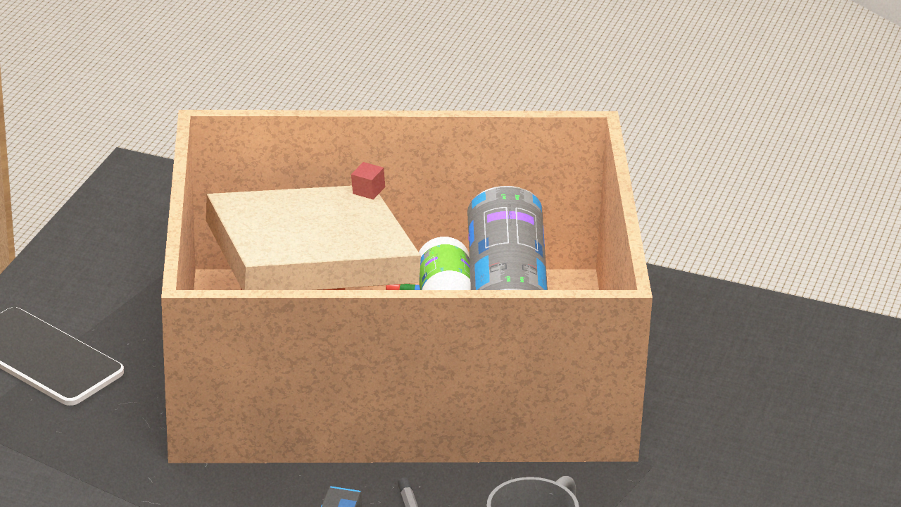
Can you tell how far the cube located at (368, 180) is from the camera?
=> 2.32 meters
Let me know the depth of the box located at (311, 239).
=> 2.24 meters
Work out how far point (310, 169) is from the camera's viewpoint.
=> 2.37 meters
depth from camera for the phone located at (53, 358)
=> 2.29 meters
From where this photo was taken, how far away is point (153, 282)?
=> 2.41 meters
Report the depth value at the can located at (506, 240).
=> 2.21 meters
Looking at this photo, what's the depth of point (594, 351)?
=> 2.14 meters
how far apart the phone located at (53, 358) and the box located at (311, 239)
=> 0.26 meters
